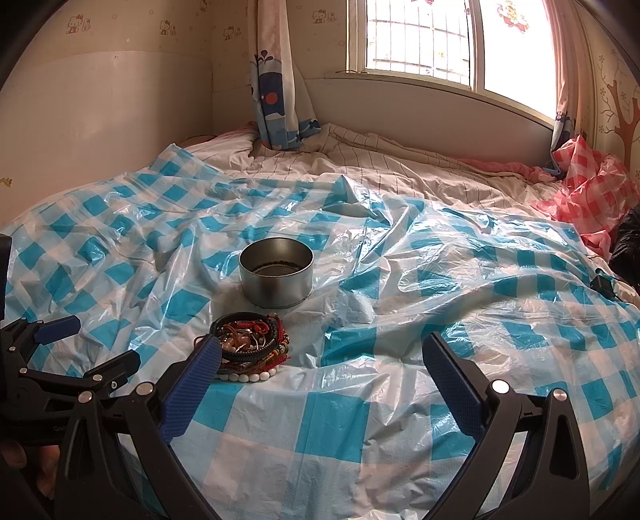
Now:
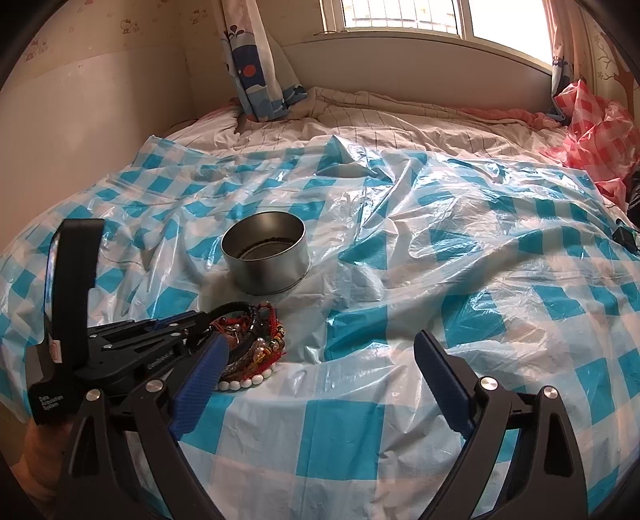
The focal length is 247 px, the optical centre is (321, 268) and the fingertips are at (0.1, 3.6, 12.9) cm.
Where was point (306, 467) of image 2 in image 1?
[304, 445]
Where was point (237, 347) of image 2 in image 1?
[249, 347]
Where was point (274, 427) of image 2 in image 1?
[278, 411]
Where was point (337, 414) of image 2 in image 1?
[331, 404]
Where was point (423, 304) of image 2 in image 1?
[406, 328]
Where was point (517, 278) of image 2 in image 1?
[490, 315]
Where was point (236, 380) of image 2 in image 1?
[246, 374]
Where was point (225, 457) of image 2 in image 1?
[232, 435]
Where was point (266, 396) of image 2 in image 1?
[272, 387]
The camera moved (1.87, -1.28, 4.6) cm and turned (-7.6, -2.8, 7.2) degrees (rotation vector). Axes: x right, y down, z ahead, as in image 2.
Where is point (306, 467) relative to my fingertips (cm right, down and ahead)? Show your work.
Same point in image 1: (304, 445)
Lens distortion: too large to triangulate
Depth ≈ 11.2 cm
Right of the camera ≈ -0.9 cm
Down from the camera ≈ 11.9 cm
From the fingertips = (right, down, depth) - fingertips = (-0.9, 11.9, 11.2) - (0.1, 3.6, 12.9) = (-1.0, 8.3, -1.7) cm
Between the fingers? no
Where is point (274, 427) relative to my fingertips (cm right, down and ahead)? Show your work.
Same point in image 1: (278, 411)
Lens distortion: too large to triangulate
Depth ≈ 13.3 cm
Right of the camera ≈ -3.0 cm
Down from the camera ≈ 10.2 cm
From the fingertips = (right, down, depth) - fingertips = (-3.0, 10.2, 13.3) - (0.1, 3.6, 12.9) = (-3.1, 6.6, 0.4) cm
Between the fingers? no
